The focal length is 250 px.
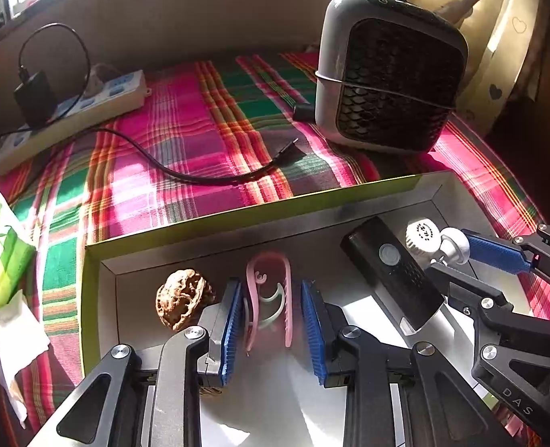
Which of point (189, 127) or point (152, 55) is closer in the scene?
point (189, 127)

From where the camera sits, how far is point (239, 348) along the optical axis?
0.11 m

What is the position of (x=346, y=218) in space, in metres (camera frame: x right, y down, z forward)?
(0.044, -0.003, 0.149)

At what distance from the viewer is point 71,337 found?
0.329 feet

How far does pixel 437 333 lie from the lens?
11.5cm

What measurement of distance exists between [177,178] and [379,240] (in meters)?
0.14

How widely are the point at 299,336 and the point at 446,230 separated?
4.39 inches

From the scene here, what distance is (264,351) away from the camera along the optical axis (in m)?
0.11

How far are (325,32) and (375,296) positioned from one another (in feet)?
0.57

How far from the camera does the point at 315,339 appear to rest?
8.2 centimetres

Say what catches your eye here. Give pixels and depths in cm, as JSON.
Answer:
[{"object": "grey fan heater", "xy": [388, 77], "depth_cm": 13.6}, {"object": "shallow white box", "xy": [311, 202], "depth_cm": 12.6}, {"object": "white ridged cap", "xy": [424, 235], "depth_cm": 13.1}, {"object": "walnut", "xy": [185, 298], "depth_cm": 9.8}, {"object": "small silver ball fitting", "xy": [454, 246], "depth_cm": 12.4}, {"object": "power strip", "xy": [82, 113], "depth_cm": 19.8}]

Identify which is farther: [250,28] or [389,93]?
[250,28]

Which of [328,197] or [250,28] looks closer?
[328,197]

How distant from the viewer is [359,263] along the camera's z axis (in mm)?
125

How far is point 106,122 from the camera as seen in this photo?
21.8 cm

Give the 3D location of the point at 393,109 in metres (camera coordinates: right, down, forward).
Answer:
(0.089, -0.084, 0.156)

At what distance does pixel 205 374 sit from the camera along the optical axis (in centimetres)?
6.4

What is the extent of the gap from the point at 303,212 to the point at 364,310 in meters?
0.06
